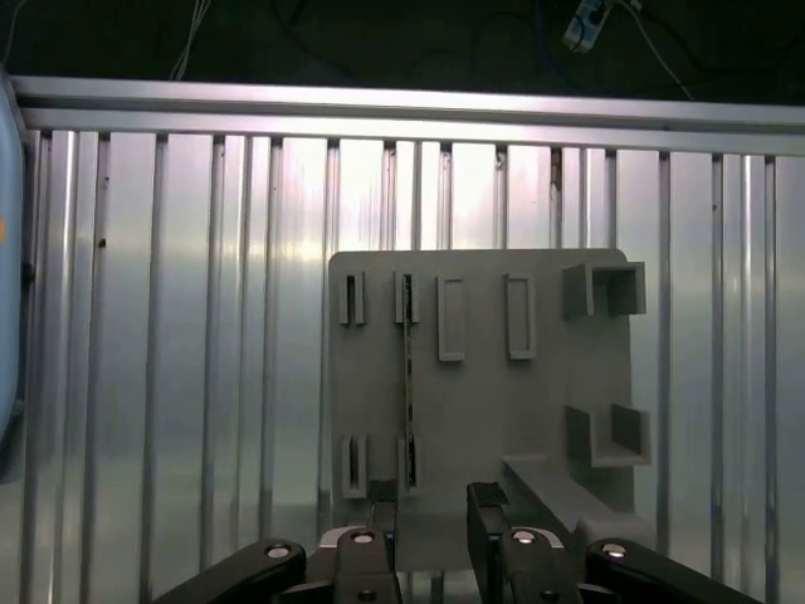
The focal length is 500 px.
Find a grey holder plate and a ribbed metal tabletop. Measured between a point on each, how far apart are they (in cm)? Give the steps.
Grey holder plate: at (483, 415), depth ≈ 33.8 cm
Ribbed metal tabletop: at (190, 316), depth ≈ 34.1 cm
Gap in the image plane ≈ 21.1 cm
Depth gap = 34.1 - 33.8 = 0.3 cm
Total distance = sqrt(gap in the image plane^2 + depth gap^2) = sqrt(21.1^2 + 0.3^2) = 21.1 cm
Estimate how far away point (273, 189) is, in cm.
35.0
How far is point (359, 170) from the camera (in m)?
0.350
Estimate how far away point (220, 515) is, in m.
0.337
